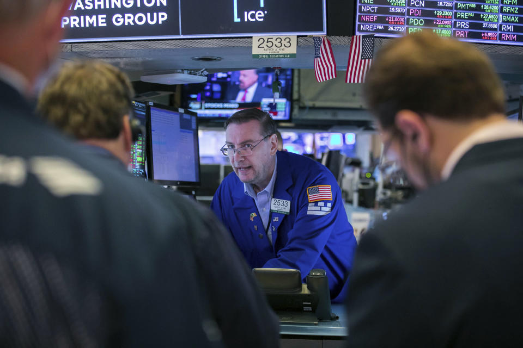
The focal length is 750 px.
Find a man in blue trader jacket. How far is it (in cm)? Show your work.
Pixel: (283, 205)
Opposite edges: (225, 122), (343, 296)
Apparent size = √((343 − 225)² + (296 − 122)²) = 210 px
Actual size ≈ 70.8 cm
Distance = focal length × actual size ÷ apparent size = 750 × 70.8 ÷ 210 = 252.9 cm
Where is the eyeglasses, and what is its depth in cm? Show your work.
Pixel: (239, 149)
Opposite edges: (222, 153), (270, 135)
Apparent size = √((270 − 222)² + (153 − 135)²) = 51 px
Actual size ≈ 17.6 cm
Distance = focal length × actual size ÷ apparent size = 750 × 17.6 ÷ 51 = 258.8 cm
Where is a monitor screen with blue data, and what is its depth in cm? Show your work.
Pixel: (172, 145)
Opposite edges: (165, 105), (179, 185)
Apparent size = √((179 − 165)² + (185 − 105)²) = 81 px
Actual size ≈ 26.4 cm
Distance = focal length × actual size ÷ apparent size = 750 × 26.4 ÷ 81 = 244.4 cm
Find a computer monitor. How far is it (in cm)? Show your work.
Pixel: (239, 94)
Opposite edges: (183, 97), (292, 89)
Apparent size = √((292 − 183)² + (97 − 89)²) = 109 px
Actual size ≈ 65.2 cm
Distance = focal length × actual size ÷ apparent size = 750 × 65.2 ÷ 109 = 448.6 cm
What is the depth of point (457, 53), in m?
1.40
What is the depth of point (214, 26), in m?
2.41
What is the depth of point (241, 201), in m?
2.57
